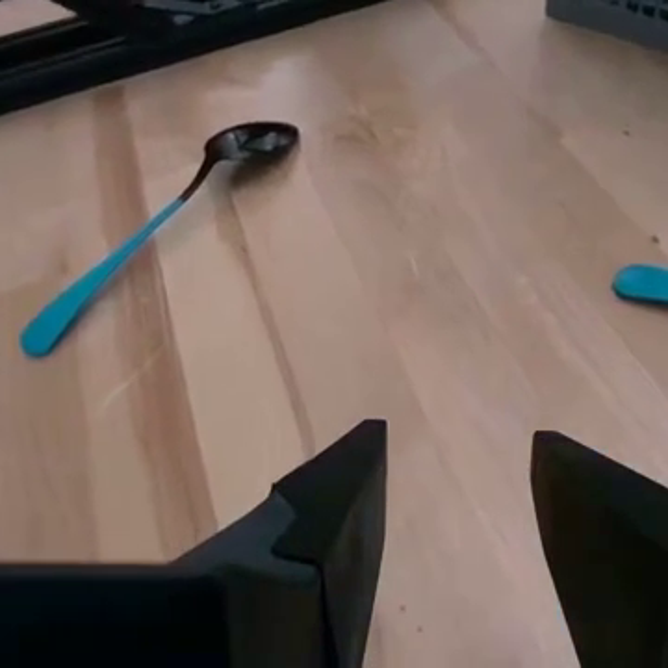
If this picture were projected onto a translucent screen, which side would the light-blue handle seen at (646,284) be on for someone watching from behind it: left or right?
left
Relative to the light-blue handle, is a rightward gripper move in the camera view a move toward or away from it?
toward
